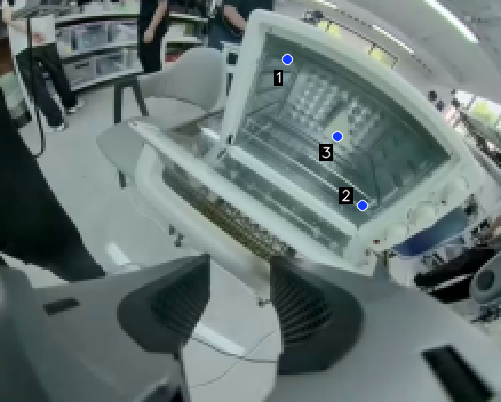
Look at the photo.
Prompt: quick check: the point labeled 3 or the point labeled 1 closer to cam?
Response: The point labeled 1.

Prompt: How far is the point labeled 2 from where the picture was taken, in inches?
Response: 12.9 inches.

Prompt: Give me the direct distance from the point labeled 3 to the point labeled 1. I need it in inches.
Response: 8.7 inches.

